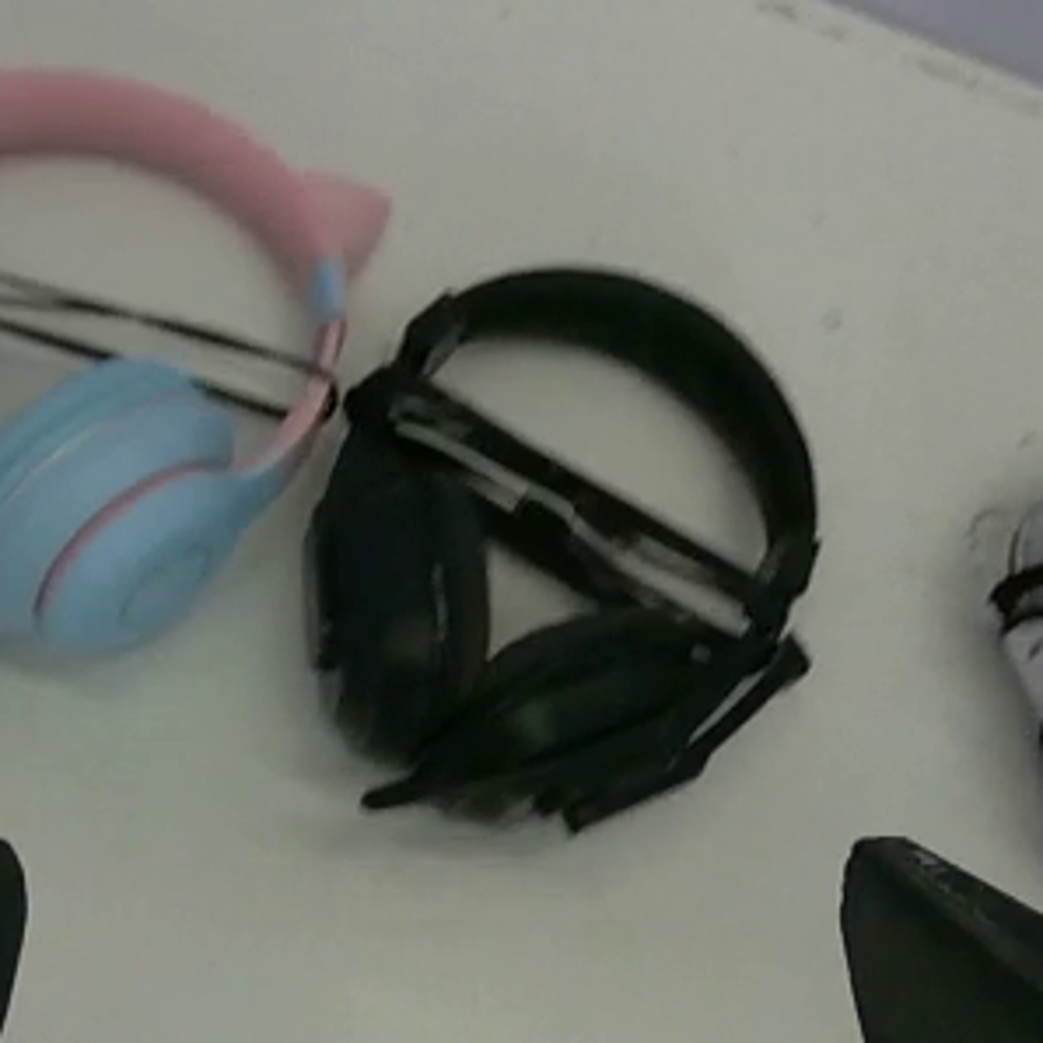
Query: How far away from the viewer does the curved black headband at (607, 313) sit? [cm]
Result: about 47.5cm
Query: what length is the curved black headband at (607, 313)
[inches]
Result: about 5.8in
